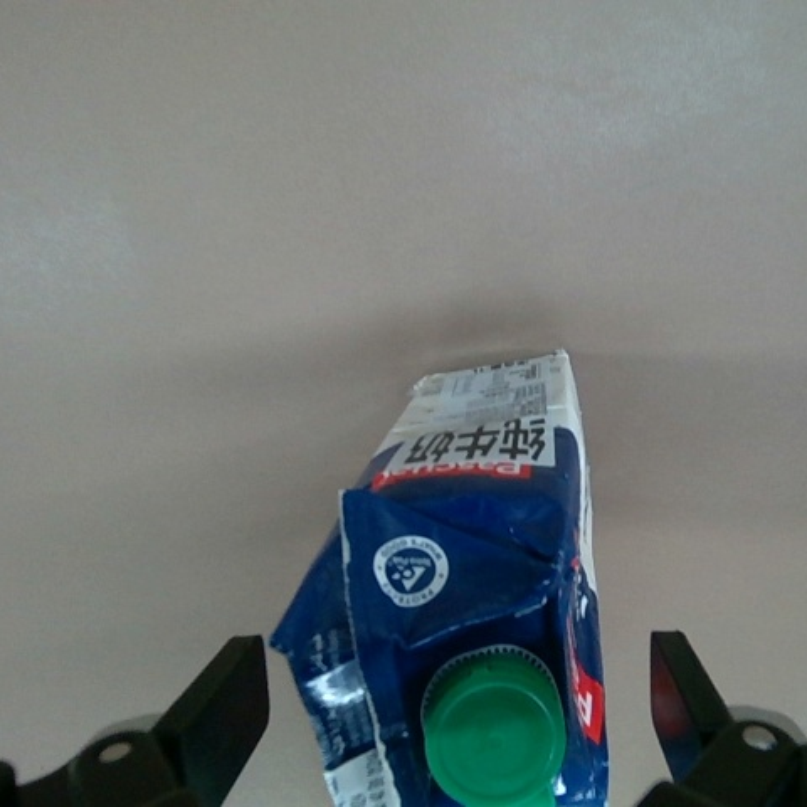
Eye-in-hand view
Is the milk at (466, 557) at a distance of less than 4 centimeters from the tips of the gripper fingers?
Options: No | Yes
Yes
